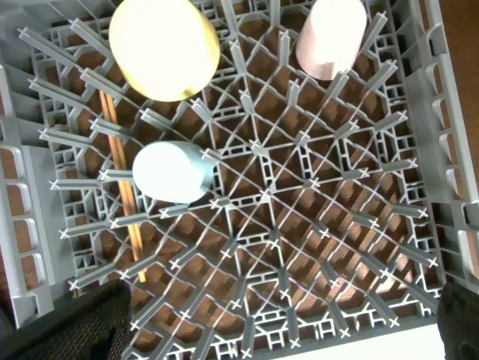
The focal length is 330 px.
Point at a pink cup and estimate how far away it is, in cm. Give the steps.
Position in the image: (328, 45)
Opposite edges: (303, 28), (360, 46)
Size in the image = √((360 − 303)² + (46 − 28)²) = 60 px
Physical size ≈ 6.4 cm
Depth = focal length × physical size ÷ size in the image = 330 × 6.4 ÷ 60 = 35.2 cm
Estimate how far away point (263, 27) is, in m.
0.425
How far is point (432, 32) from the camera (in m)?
0.349
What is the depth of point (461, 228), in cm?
36.3
